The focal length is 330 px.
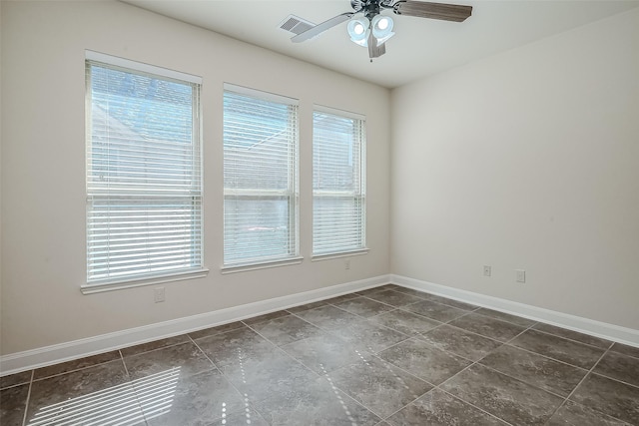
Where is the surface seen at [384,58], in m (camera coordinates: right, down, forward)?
(0.74, -1.76, 3.74)

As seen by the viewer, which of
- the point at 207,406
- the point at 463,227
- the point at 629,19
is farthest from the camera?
the point at 463,227

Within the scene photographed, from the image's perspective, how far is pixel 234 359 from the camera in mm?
2520

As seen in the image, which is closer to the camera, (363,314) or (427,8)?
(427,8)

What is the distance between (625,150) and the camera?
2832 mm

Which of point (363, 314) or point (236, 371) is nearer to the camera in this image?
point (236, 371)

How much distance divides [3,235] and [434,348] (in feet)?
10.8

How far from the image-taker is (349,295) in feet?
13.8

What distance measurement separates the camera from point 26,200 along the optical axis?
2336mm

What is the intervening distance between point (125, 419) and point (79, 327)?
1.08 meters

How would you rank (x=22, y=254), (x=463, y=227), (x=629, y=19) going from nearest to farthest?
(x=22, y=254) < (x=629, y=19) < (x=463, y=227)

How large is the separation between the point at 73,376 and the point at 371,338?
2.25m

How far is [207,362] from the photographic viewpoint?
2.47 m

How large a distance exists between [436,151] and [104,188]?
366 cm

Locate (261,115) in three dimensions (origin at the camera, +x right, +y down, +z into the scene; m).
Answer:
(-0.63, -1.05, 3.52)

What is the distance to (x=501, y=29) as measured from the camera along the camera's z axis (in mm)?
3082

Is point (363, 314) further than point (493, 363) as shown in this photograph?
Yes

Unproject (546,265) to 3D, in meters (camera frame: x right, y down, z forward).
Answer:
(2.29, 0.53, 3.31)

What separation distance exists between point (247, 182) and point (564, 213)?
3151 mm

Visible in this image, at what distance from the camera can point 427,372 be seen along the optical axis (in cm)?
233

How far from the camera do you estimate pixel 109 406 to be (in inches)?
76.7

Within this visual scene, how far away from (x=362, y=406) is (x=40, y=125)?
292cm

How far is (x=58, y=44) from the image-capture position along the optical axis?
95.7 inches
